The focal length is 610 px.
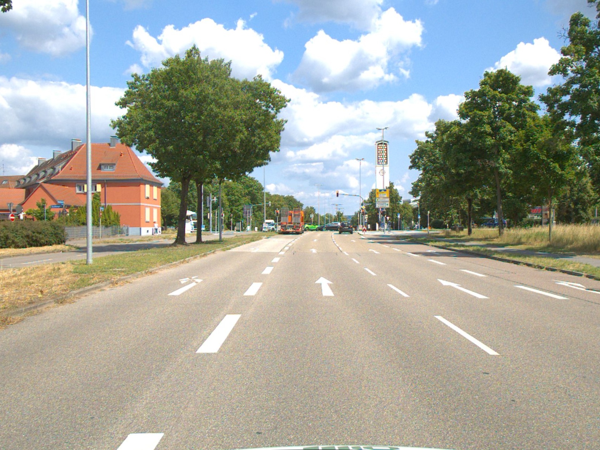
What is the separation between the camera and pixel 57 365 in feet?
21.6

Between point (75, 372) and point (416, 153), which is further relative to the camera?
point (416, 153)

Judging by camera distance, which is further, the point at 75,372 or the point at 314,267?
the point at 314,267

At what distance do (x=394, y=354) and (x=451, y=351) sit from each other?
730mm

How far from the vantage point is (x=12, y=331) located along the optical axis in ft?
28.3

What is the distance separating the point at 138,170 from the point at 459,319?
67475 millimetres

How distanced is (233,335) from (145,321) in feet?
6.62

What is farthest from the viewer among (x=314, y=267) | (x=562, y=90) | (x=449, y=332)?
(x=562, y=90)

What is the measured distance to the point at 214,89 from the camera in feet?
115

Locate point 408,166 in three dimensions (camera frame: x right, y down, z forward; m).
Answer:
(10.75, -5.57, 59.81)

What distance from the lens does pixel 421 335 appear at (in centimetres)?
846

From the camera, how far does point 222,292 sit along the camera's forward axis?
13712 millimetres

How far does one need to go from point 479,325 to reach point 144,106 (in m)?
33.2

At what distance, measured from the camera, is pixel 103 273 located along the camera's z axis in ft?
54.3

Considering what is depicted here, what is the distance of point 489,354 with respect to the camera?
7.20 m

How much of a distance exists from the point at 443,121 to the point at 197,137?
1172 inches

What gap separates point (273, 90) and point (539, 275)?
71.8 ft

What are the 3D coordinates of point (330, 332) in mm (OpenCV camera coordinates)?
(436, 1448, 8600)

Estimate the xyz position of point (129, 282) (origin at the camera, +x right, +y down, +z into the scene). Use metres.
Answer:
(-4.40, 1.41, 15.77)

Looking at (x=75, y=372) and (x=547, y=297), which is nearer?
(x=75, y=372)

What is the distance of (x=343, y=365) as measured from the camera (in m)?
6.65

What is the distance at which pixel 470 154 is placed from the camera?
46.1 meters

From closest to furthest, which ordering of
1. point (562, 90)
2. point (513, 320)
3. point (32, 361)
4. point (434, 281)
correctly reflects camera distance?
point (32, 361) < point (513, 320) < point (434, 281) < point (562, 90)
